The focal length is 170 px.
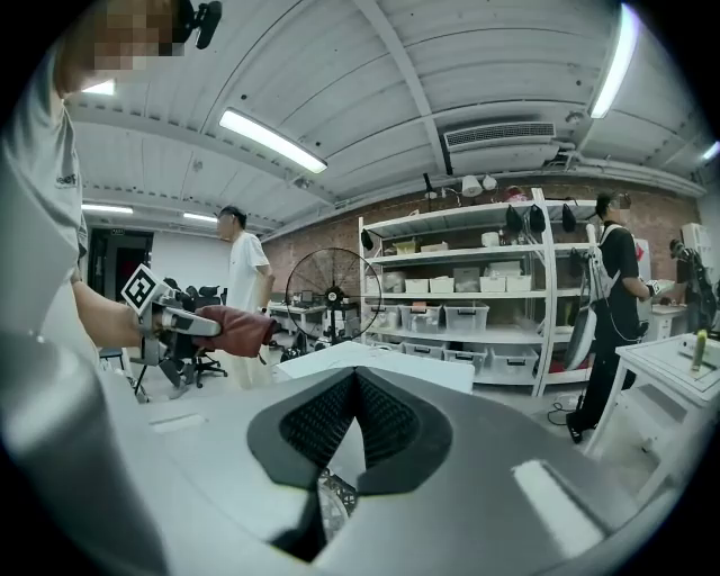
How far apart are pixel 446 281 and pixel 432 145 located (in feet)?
5.199

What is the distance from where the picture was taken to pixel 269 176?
1.985 metres

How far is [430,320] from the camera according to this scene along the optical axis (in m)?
1.661

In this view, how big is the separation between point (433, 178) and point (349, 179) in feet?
4.398

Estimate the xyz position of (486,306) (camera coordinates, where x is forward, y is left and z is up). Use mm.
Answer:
(1418, -1266, -221)

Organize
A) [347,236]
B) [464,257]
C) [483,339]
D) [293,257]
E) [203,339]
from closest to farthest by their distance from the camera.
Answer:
[203,339], [483,339], [464,257], [347,236], [293,257]

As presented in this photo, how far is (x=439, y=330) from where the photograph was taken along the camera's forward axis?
1661 millimetres

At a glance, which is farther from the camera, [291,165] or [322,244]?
[322,244]

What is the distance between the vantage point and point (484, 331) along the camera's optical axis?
138.4 centimetres

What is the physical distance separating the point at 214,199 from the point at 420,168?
12.534 feet

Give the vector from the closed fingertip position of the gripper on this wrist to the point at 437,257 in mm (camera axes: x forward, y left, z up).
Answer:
(1577, -851, 338)

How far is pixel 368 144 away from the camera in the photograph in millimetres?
1791

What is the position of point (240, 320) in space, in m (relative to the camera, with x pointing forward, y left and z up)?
(0.246, 0.194, -0.060)

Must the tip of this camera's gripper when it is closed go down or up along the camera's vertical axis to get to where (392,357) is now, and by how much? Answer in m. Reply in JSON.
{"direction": "down", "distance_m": 0.164}

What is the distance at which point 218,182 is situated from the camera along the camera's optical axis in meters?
2.102

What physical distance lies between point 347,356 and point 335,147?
2.384 meters

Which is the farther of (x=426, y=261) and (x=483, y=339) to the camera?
(x=426, y=261)

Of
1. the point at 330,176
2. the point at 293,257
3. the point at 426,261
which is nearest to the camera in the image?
the point at 426,261

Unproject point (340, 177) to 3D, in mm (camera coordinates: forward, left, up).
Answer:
(2490, 275, 1743)

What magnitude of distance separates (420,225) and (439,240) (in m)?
0.425

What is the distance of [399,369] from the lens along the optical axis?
1.296 ft

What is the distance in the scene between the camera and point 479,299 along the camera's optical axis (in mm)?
1610

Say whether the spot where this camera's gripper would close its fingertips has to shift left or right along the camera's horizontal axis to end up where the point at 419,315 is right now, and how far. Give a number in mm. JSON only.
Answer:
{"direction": "right", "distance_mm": 655}

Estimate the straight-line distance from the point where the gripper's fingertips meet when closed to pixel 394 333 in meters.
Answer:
1.844

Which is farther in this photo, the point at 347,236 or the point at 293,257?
the point at 293,257

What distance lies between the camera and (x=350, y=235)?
299.4cm

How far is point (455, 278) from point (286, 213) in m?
3.829
